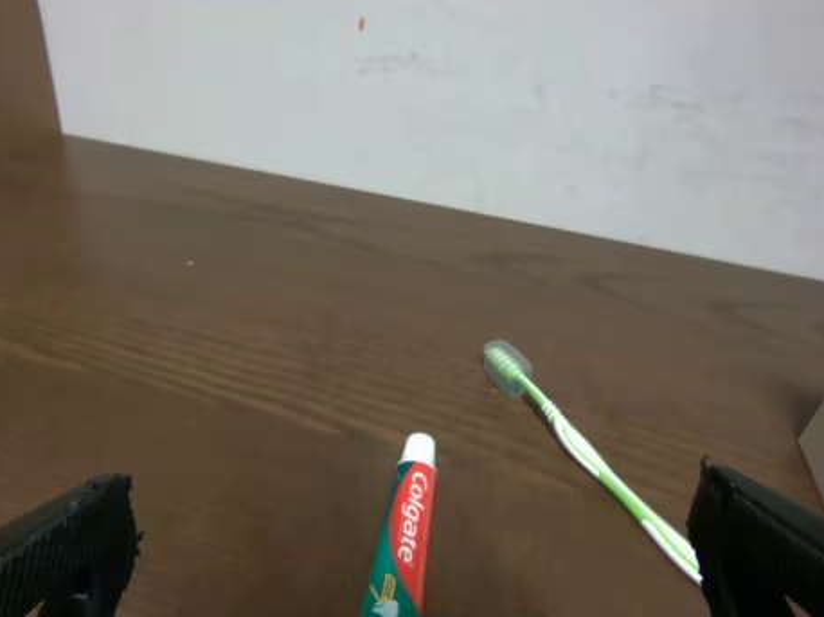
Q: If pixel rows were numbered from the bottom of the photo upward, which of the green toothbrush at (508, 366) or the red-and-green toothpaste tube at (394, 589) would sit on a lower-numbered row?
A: The red-and-green toothpaste tube.
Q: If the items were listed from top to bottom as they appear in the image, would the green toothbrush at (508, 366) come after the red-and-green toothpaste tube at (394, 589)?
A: No.
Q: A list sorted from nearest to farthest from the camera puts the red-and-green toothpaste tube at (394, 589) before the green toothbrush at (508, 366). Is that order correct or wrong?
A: Correct.
